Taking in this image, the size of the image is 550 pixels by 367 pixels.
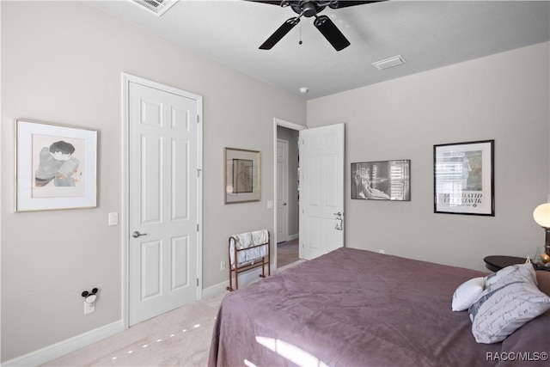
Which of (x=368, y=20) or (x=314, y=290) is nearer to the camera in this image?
(x=314, y=290)

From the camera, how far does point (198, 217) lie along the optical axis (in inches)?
123

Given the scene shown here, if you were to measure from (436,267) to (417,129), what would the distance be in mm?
2155

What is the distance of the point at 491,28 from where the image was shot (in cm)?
257

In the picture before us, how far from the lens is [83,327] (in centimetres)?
224

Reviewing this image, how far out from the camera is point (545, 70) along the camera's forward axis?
9.26 ft

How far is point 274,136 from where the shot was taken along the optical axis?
4.20 meters

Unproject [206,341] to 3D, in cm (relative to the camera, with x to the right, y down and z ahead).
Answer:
(-61, 142, 230)

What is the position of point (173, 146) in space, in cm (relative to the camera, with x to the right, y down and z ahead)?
(-114, -41, 287)

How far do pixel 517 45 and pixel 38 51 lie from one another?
4712mm

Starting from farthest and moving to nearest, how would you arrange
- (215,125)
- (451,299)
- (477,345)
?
(215,125) > (451,299) > (477,345)

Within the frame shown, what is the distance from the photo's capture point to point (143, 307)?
2.63 metres

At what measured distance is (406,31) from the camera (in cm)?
261

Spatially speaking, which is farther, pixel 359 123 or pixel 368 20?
pixel 359 123

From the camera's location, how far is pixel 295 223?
6824mm

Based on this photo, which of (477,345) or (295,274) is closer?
(477,345)

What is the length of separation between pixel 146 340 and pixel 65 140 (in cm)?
187

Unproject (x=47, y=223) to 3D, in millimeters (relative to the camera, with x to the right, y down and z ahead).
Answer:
(-1825, 317, 2061)

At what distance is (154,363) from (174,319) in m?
0.67

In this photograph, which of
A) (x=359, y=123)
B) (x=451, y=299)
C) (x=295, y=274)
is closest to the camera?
(x=451, y=299)

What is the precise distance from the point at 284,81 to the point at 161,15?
1.97m

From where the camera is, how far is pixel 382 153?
13.1ft

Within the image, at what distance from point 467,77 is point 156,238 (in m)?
4.23
